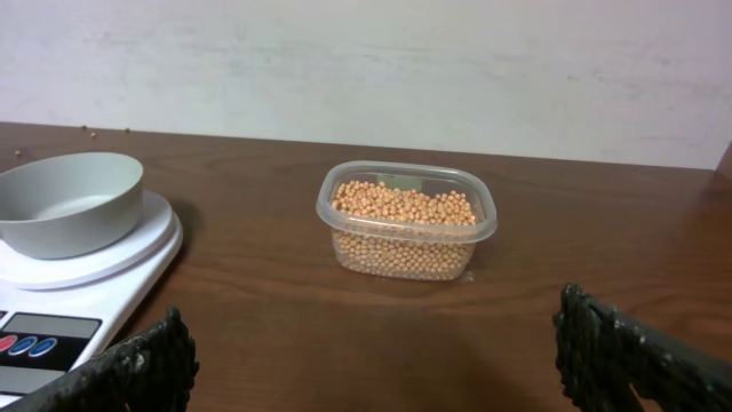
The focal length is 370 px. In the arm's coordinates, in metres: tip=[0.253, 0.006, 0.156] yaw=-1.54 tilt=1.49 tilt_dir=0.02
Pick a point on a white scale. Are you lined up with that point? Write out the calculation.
White scale: pixel (70, 298)
Going straight down, the gripper lands: below the picture
Error right in the picture ≈ -0.218 m
Error up in the picture ≈ 0.146 m
Picture right, in the arm's axes = (cos(yaw), sin(yaw)) = (cos(-1.54), sin(-1.54)) = (0.031, -1.000)
Picture up, in the arm's axes = (-sin(yaw), cos(yaw)) = (1.000, 0.031)
Move = error right · picture right + error up · picture up = -0.218 · (0.031, -1.000) + 0.146 · (1.000, 0.031) = (0.139, 0.223) m
Target = tip + move = (0.253, 0.006) + (0.139, 0.223) = (0.392, 0.229) m
Length of the move = √(0.139² + 0.223²) = 0.263 m
Lined up (within 0.02 m)? 0.263 ≥ 0.02, so no
